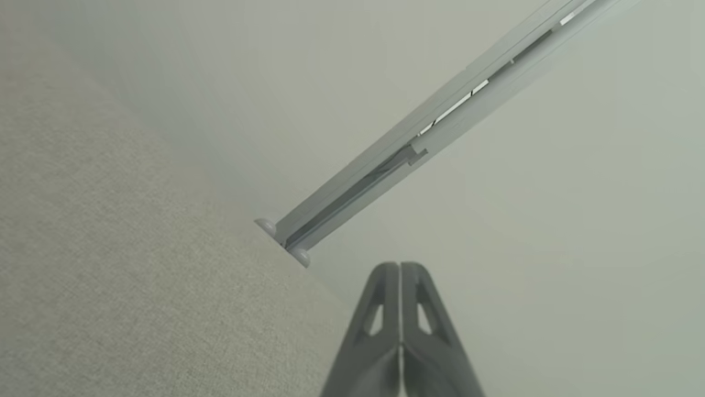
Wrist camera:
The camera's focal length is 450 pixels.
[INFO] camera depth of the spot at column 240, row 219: 42 cm
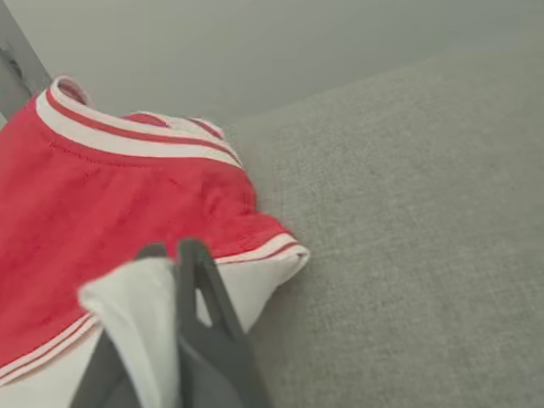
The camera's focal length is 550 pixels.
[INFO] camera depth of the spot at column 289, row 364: 16 cm
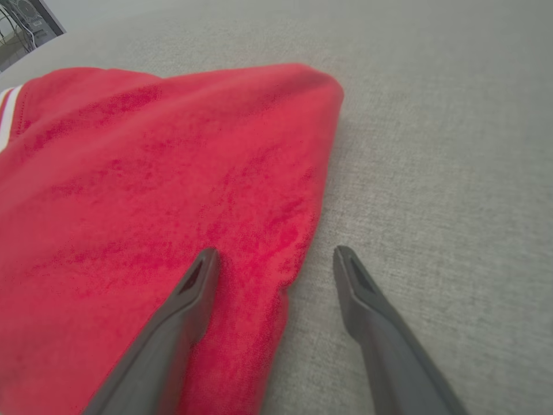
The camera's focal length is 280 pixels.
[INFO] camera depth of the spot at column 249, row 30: 24 cm
